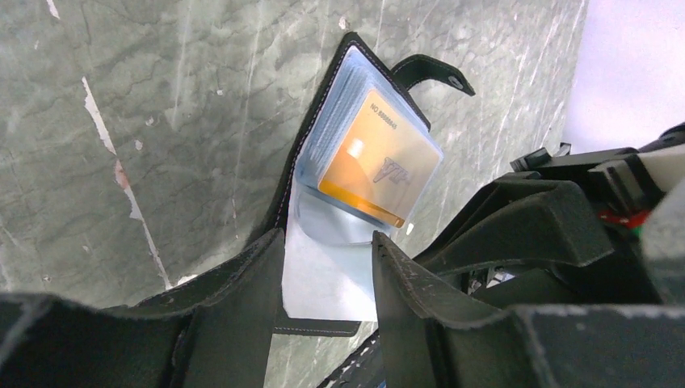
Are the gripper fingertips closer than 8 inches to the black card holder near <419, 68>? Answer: Yes.
